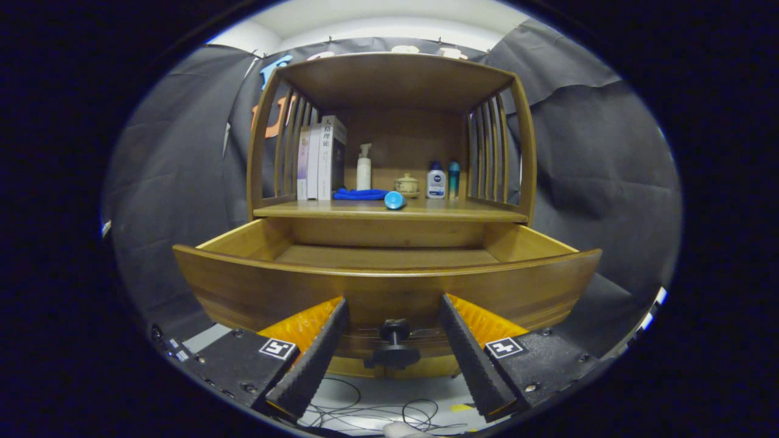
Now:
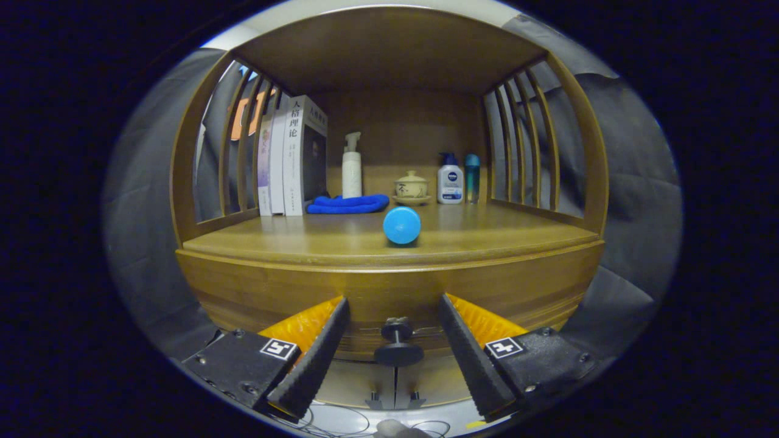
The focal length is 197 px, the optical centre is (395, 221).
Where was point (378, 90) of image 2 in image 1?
[384, 100]
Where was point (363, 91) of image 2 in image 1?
[371, 101]
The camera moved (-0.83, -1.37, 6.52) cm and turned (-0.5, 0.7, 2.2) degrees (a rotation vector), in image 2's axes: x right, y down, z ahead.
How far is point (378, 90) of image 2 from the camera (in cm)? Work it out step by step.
In image 1: (384, 100)
Lens distortion: too large to triangulate
Depth by eye ≈ 42.5 cm
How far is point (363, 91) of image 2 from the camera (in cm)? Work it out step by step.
In image 1: (371, 101)
Lens distortion: too large to triangulate
Depth by eye ≈ 42.3 cm
